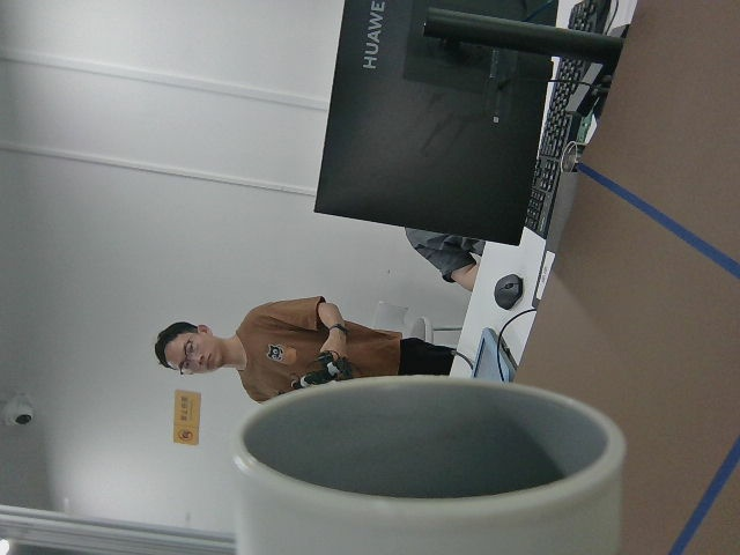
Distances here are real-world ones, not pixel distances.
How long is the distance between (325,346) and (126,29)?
67.20 inches

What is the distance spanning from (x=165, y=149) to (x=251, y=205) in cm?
48.0

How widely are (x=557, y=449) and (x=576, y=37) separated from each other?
701 millimetres

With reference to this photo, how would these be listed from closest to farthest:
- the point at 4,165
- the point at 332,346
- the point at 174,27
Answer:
the point at 332,346, the point at 174,27, the point at 4,165

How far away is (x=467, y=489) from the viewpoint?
159 millimetres

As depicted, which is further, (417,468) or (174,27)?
(174,27)

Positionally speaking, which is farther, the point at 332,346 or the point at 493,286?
the point at 332,346

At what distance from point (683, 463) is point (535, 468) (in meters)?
0.373

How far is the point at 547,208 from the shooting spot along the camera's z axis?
1.029 metres

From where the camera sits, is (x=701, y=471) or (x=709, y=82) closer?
(x=701, y=471)

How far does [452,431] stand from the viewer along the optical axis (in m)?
0.157

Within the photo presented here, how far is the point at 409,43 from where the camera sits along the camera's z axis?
76.8cm

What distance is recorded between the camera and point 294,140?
2582 mm

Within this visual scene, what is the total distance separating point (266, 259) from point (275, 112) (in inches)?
29.60

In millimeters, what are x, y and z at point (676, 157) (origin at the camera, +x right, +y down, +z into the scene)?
(291, -112, 508)

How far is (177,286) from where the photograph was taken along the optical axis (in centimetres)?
287.9

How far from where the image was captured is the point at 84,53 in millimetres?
2423

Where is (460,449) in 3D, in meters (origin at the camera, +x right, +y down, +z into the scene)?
(0.026, 0.051, 0.157)

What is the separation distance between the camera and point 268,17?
7.777ft

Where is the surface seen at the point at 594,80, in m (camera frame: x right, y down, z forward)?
(0.330, -0.289, 0.789)

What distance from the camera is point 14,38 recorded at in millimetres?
2395

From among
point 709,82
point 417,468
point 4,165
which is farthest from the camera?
point 4,165

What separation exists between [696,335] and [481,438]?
0.377 meters
